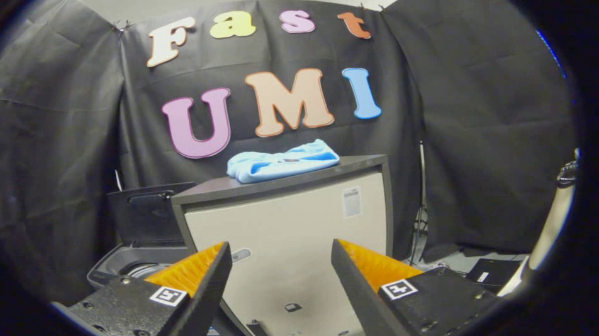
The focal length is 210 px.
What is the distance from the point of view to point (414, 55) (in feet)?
3.19

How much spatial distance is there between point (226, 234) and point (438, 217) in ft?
4.45

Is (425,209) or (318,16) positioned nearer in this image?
(318,16)

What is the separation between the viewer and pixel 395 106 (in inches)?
38.68

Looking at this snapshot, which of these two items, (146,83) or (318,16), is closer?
(146,83)

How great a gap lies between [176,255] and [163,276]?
62.9 centimetres

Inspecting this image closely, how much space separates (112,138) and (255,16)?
945 mm

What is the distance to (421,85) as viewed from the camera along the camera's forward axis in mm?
1019

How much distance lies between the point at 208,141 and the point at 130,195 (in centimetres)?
38.9

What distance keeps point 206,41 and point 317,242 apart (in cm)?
98.9

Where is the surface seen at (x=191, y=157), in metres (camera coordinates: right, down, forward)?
(-0.428, -0.046, 0.740)

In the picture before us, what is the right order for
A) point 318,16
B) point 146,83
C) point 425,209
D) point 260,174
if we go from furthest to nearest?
point 425,209, point 318,16, point 146,83, point 260,174

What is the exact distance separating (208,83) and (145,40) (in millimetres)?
498

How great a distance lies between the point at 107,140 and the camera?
54.1 cm

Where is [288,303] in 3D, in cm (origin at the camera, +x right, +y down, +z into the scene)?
(-1.5, 32.5, 33.8)

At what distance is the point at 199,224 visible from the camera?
278 mm

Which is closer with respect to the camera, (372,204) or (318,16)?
(372,204)

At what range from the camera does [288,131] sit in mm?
837

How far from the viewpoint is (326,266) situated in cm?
35.0

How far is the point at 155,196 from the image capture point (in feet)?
1.68

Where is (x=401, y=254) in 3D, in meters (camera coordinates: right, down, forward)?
(0.693, 0.667, 1.154)

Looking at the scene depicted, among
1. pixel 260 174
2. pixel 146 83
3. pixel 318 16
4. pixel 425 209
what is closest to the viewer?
pixel 260 174

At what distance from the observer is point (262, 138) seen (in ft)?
2.66
